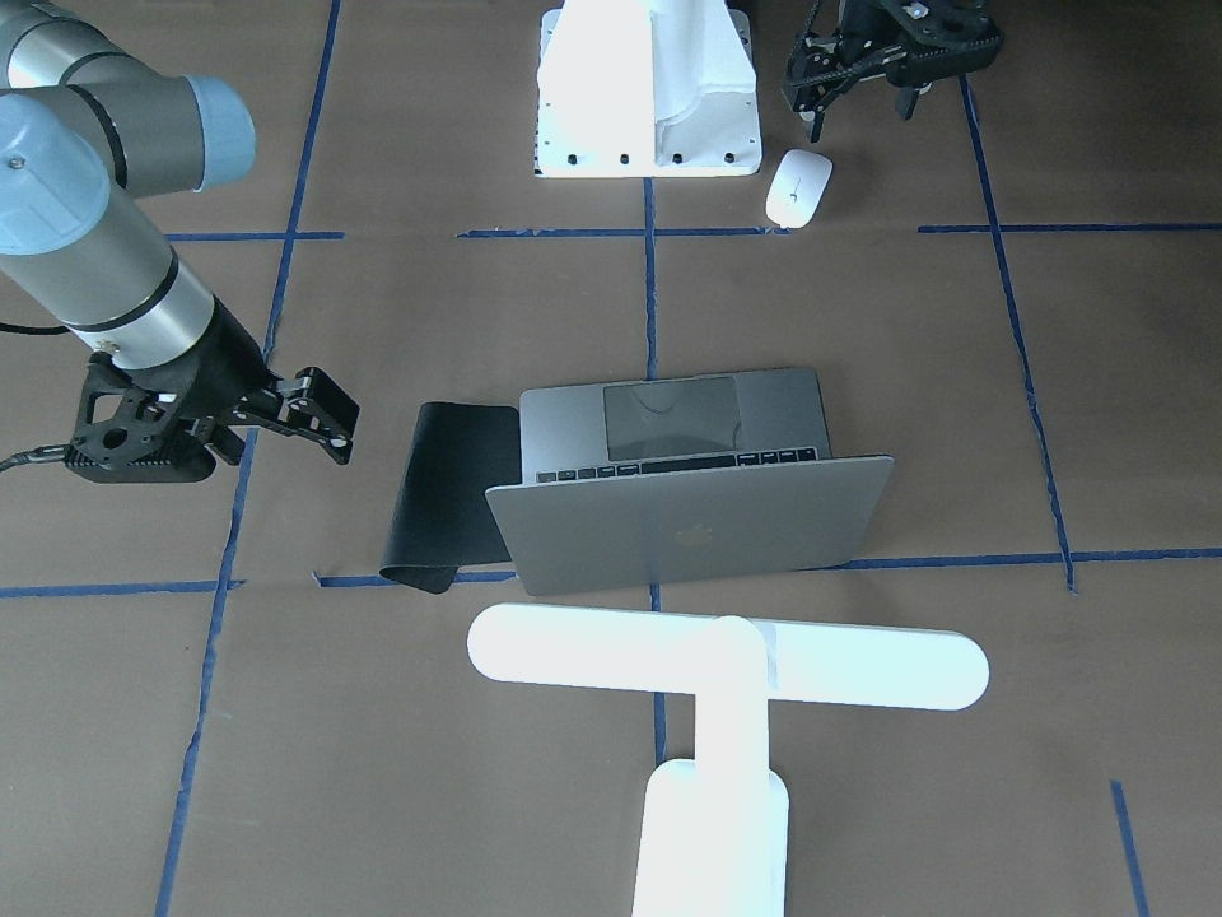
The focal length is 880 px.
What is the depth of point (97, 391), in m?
0.884
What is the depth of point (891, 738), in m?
0.781
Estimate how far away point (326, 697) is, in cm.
77.8
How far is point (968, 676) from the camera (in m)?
0.463
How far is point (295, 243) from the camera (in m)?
0.970
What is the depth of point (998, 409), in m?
0.922
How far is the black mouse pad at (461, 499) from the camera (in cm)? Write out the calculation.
Opposite edges: (437, 595), (485, 403)
True size ≈ 19.8 cm
Apparent size = √((485 - 437)² + (595 - 403)²) = 198 px
Distance = focal length × true size / apparent size = 880 × 19.8 / 198 = 88.0 cm
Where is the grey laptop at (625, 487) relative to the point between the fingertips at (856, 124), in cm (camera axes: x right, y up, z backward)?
-19.3, -32.4, 14.1
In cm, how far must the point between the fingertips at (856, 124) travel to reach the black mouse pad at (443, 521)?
53.0
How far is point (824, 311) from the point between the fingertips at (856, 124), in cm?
22.3
